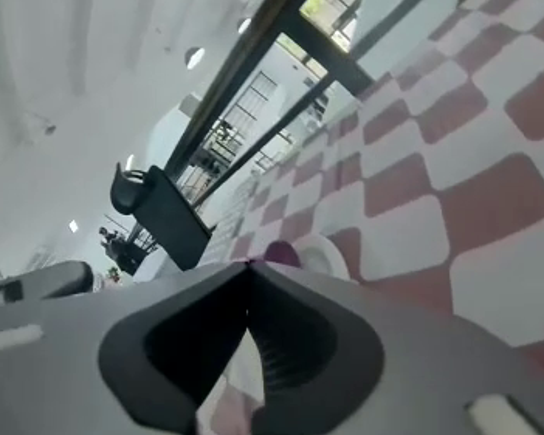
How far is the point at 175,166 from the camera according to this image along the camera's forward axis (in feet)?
3.208

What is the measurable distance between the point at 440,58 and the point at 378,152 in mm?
191

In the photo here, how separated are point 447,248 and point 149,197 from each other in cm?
107.8

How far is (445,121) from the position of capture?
0.235m

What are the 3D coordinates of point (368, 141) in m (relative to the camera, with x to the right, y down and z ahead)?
(0.160, -0.118, 0.358)

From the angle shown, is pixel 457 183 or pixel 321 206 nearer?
pixel 457 183

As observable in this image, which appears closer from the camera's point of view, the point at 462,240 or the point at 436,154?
the point at 462,240

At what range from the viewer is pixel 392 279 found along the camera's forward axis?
219 mm

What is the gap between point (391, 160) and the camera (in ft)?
0.965

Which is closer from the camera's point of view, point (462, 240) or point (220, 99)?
point (462, 240)

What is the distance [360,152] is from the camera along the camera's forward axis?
362 millimetres

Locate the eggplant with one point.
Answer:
(282,253)

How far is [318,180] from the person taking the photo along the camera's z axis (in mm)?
437

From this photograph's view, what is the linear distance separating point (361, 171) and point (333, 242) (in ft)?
0.379

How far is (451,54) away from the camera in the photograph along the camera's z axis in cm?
25.2

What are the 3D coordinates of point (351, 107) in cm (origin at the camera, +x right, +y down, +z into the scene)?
(18.0, -23.4, 46.6)

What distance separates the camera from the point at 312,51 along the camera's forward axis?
0.481m

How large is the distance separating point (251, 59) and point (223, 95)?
6.04 inches
